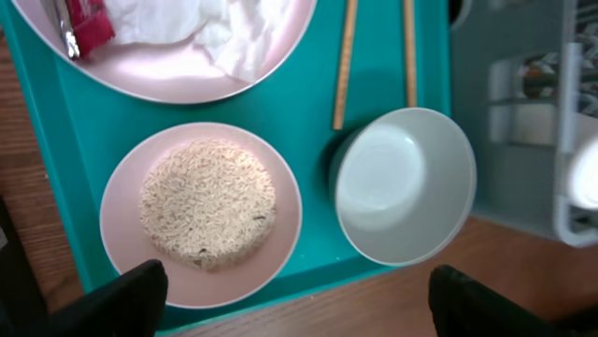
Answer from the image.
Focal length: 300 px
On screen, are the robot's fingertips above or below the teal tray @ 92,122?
Below

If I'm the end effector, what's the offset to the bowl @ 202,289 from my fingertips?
Left 0.068 m; down 0.098 m; forward 0.084 m

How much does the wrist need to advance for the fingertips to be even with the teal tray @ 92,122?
0.128 m

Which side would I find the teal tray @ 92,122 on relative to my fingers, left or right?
Left

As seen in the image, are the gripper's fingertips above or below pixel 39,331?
Above

